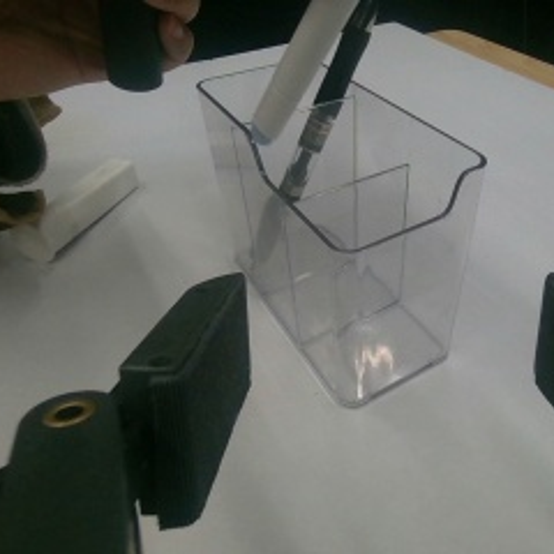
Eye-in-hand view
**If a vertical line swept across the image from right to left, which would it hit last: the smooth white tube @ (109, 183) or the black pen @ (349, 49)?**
The smooth white tube

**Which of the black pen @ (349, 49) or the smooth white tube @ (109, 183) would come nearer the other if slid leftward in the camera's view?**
The black pen

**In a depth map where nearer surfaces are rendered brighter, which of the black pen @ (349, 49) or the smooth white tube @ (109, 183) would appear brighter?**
The black pen

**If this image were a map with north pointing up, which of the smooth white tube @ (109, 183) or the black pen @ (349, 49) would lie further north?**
The black pen

